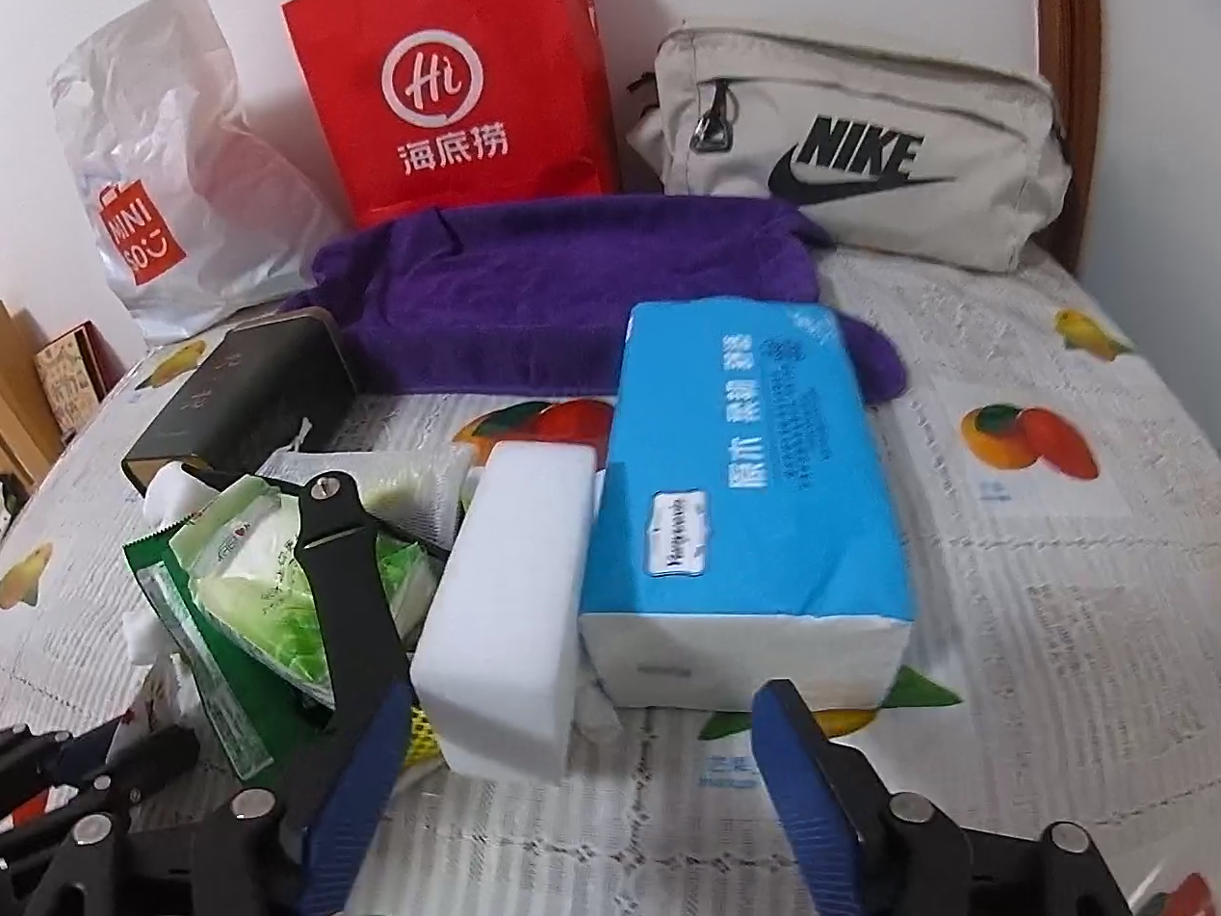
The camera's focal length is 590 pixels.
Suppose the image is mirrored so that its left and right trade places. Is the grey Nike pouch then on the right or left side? left
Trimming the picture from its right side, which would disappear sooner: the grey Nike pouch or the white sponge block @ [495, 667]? the grey Nike pouch
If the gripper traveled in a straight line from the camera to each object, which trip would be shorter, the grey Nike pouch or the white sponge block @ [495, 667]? the white sponge block
